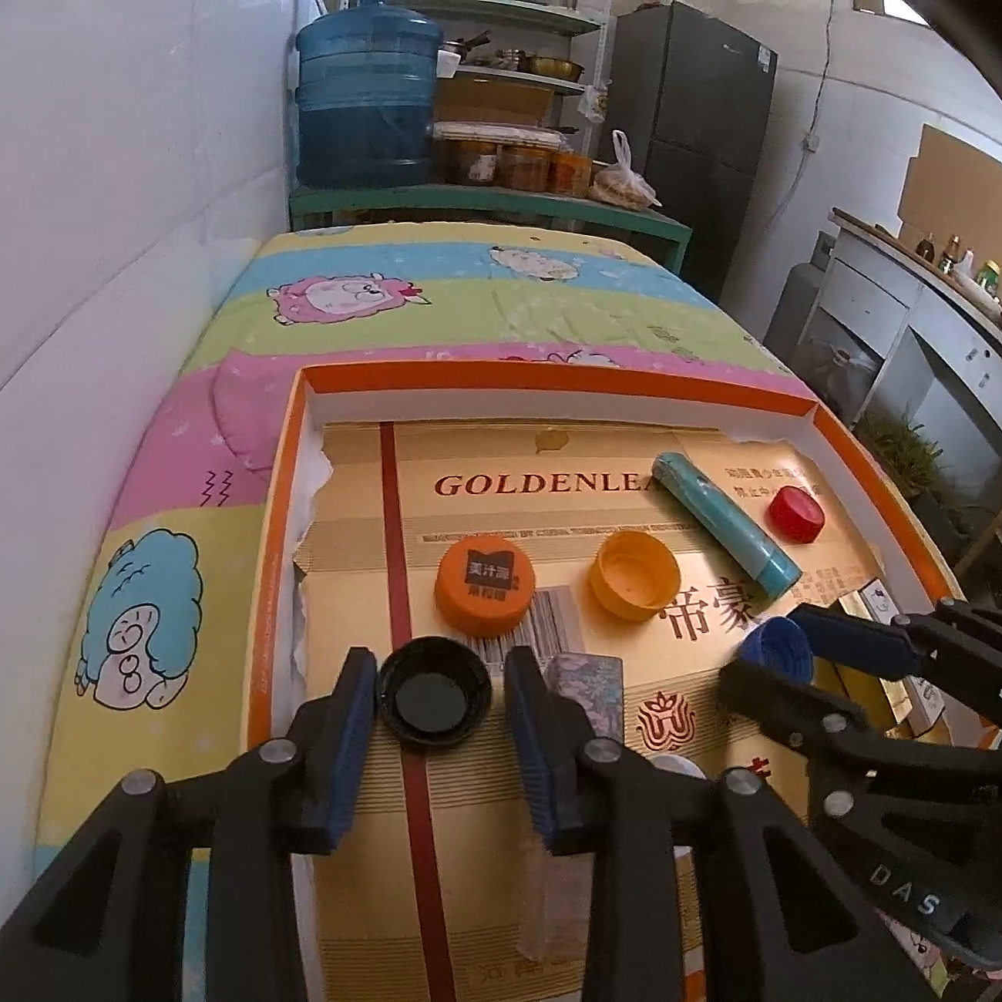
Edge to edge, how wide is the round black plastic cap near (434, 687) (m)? 0.030 m
